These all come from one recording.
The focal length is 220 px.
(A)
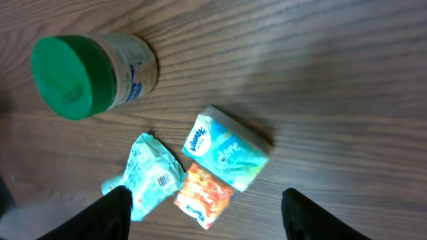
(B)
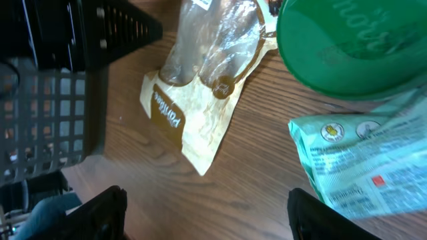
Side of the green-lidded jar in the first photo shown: left.
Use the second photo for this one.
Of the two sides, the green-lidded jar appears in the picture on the right.
